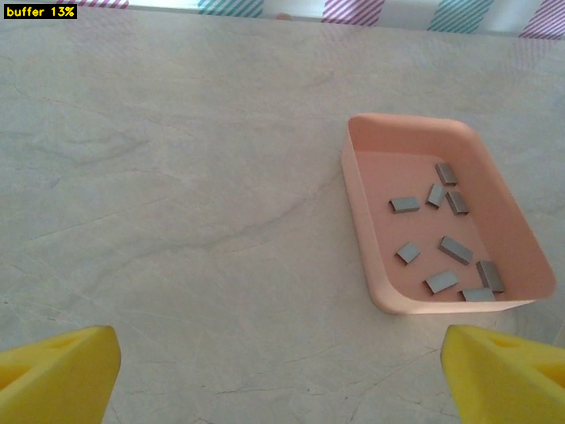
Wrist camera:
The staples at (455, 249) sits 24.8 centimeters from the gripper's fingertips.
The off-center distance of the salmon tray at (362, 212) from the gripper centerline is 6.6 centimeters to the right.
